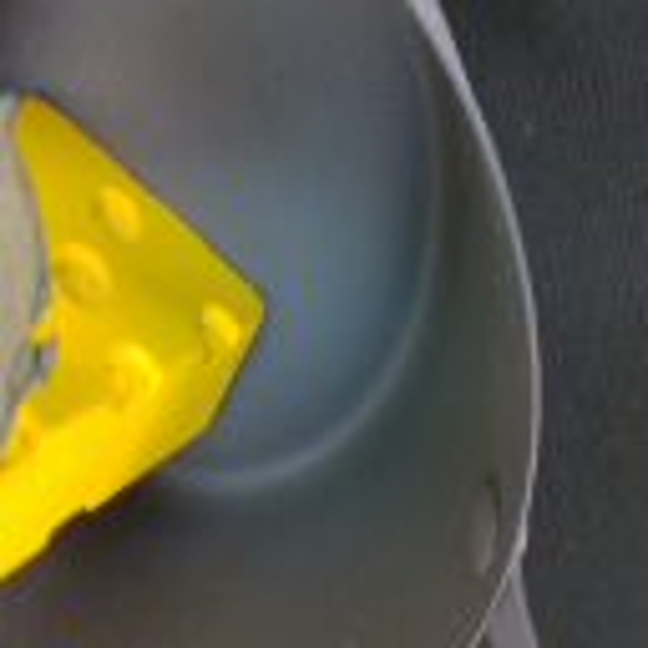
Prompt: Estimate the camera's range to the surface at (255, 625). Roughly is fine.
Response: roughly 133 mm

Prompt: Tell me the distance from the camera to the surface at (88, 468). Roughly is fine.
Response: roughly 107 mm

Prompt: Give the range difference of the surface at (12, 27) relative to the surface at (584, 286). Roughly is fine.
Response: roughly -26 mm

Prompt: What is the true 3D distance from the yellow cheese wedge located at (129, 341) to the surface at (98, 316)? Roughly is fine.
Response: roughly 6 mm

